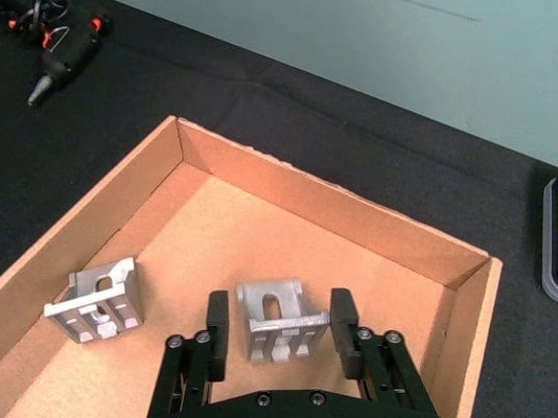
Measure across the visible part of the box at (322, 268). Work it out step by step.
Actual size ~ 23.5 cm
Endpoints: (9, 268), (500, 268)
Apparent size = 500 - 9 = 491 px
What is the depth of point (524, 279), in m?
0.237
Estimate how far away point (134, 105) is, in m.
0.326
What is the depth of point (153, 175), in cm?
26.2
